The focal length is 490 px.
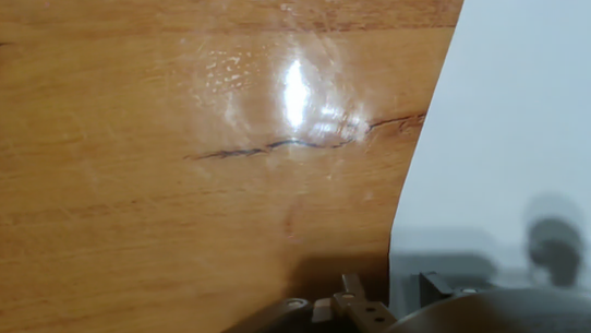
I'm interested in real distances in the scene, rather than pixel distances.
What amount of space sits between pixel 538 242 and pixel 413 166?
0.069m

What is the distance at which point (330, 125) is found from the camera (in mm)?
236

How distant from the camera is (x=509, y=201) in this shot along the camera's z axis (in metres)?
0.233

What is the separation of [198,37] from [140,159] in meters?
0.065

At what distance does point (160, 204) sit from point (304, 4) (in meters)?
0.117

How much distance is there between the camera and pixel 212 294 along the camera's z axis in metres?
0.234

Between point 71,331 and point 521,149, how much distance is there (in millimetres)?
230

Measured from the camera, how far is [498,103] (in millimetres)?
234

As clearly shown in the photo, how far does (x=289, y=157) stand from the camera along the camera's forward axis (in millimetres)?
236

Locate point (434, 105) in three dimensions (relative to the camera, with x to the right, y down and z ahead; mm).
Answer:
(66, -29, 235)

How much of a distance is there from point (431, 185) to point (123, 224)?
0.147 m

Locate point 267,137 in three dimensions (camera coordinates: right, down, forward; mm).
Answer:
(-13, -14, 236)

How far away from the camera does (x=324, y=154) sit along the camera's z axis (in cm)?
23.5

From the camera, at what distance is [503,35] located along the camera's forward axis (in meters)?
0.235

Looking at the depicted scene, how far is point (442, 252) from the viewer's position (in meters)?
0.233

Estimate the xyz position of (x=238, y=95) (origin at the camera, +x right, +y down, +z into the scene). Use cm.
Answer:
(-2.7, -3.4, 23.7)

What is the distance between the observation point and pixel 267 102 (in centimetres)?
23.6

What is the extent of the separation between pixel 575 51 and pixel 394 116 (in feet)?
0.300
